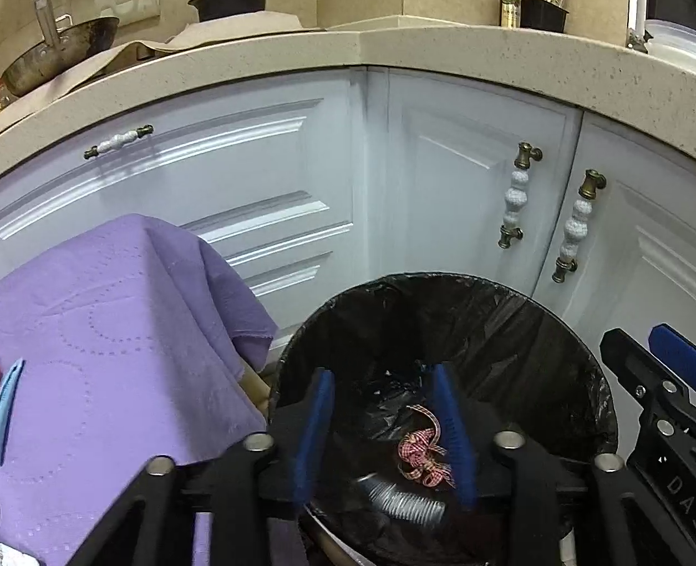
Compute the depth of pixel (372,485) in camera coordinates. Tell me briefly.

Along the camera's viewing axis, pixel (372,485) is 10.9 inches out.

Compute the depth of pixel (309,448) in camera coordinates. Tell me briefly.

Along the camera's viewing axis, pixel (309,448) is 3.1 inches out.

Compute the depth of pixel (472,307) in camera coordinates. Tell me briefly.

Along the camera's viewing axis, pixel (472,307) is 13.1 inches out.

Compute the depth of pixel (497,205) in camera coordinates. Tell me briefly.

Along the camera's viewing axis, pixel (497,205) is 14.1 inches out.

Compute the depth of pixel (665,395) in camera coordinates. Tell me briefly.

Along the camera's viewing axis, pixel (665,395) is 2.8 inches out.

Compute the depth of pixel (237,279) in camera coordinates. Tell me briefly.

Along the camera's viewing axis, pixel (237,279) is 20.0 inches out.

